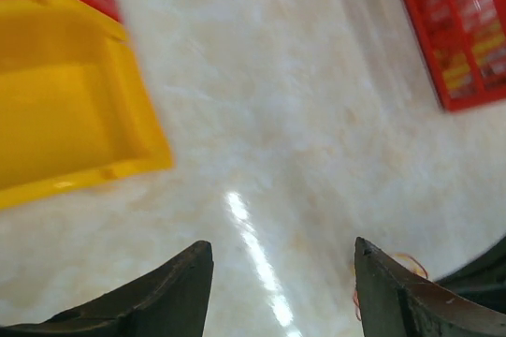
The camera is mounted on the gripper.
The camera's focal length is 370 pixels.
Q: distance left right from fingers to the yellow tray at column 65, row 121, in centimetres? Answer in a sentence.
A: Seen from the wrist camera, the yellow tray at column 65, row 121 is offset from the fingertips by 17.1 cm to the left.
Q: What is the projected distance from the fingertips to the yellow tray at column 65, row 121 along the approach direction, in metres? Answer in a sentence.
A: For the fingertips to be even with the yellow tray at column 65, row 121, the arm must advance 0.150 m.
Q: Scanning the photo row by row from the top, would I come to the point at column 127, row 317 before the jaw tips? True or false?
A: False.
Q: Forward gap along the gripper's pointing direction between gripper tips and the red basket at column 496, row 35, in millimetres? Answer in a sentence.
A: Ignoring sideways offset, the red basket at column 496, row 35 is ahead of the fingertips along the approach axis by 314 mm.
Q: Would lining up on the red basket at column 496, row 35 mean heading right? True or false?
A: True.
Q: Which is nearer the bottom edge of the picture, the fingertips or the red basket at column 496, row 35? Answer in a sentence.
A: The fingertips are closer to the bottom edge than the red basket at column 496, row 35.
